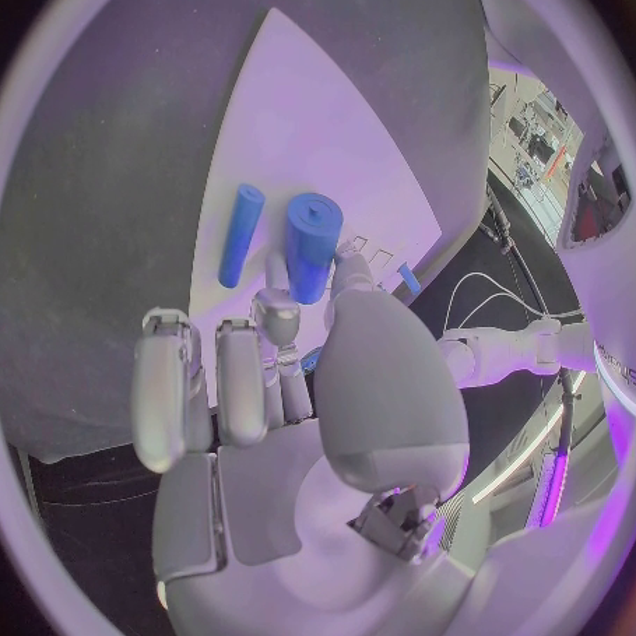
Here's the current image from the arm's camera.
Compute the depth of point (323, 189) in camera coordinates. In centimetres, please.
11.2 cm.
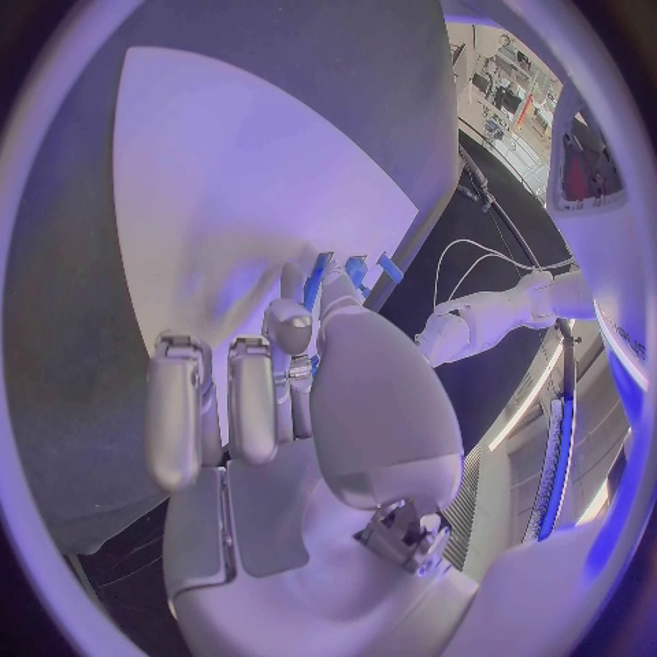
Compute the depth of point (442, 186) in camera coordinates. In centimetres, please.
32.9 cm.
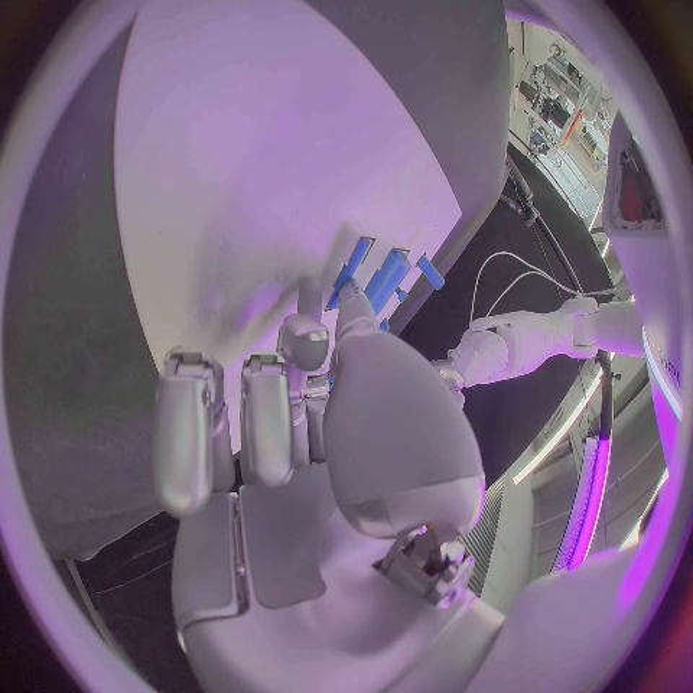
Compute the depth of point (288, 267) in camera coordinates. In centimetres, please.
10.4 cm.
